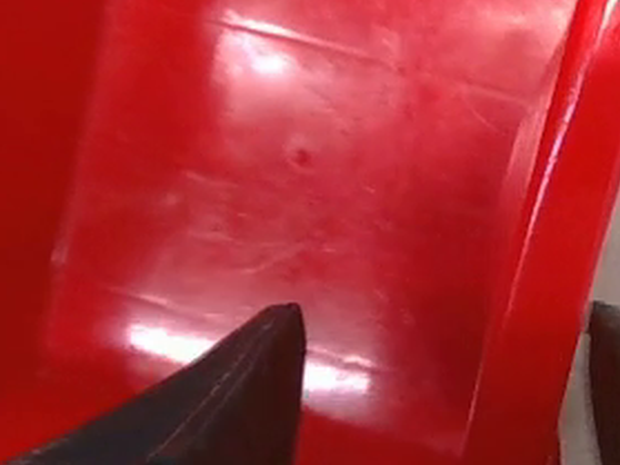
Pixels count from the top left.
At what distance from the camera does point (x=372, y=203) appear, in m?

Around 0.184 m.

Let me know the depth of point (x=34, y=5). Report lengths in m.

Around 0.178 m.

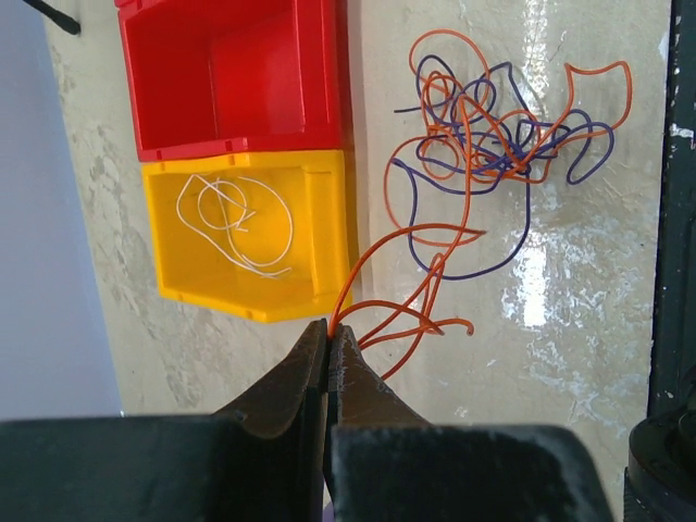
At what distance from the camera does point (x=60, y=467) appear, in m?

Around 0.031 m.

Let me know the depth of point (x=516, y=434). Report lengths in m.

Around 0.033 m.

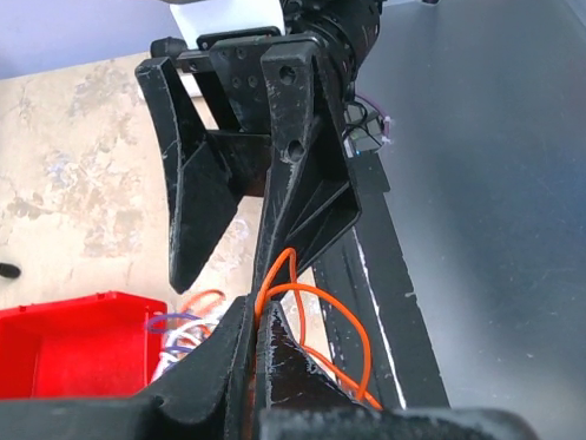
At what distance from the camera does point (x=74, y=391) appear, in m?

Around 0.516 m.

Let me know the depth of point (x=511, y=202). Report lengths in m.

Around 0.593 m.

